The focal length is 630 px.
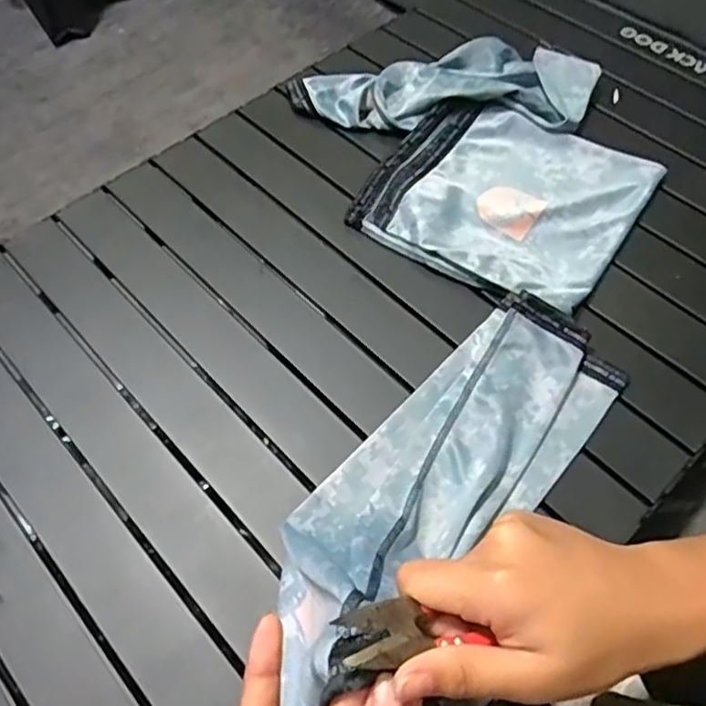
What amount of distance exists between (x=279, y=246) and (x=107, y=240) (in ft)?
0.57

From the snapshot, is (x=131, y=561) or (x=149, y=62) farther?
(x=149, y=62)

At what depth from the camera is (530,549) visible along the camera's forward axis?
25.7 centimetres

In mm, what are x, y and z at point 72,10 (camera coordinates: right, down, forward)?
(-671, -821, 1525)

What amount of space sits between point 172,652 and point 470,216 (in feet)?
1.50

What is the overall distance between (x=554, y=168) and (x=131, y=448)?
1.639 ft

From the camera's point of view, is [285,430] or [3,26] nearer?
[285,430]

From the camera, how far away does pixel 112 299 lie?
59.1 cm

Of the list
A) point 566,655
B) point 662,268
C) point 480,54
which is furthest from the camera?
point 480,54

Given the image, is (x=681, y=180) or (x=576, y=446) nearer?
(x=576, y=446)

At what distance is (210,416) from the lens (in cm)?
52.4

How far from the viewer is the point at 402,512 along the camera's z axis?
1.517 ft

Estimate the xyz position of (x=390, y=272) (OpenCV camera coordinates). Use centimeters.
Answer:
(3.7, -7.8, 61.5)

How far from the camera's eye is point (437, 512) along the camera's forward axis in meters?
0.47

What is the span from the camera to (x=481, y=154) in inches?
26.38

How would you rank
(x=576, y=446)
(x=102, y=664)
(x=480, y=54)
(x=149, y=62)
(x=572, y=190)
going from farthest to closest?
(x=149, y=62), (x=480, y=54), (x=572, y=190), (x=576, y=446), (x=102, y=664)

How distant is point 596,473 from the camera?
48.7 centimetres

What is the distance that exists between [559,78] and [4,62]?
1437 mm

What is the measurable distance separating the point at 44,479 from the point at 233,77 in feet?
3.88

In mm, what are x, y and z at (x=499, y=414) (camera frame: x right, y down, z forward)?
(115, 48, 495)

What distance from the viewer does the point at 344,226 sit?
0.63 metres

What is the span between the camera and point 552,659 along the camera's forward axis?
9.49 inches

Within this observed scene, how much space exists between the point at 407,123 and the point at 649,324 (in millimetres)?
326
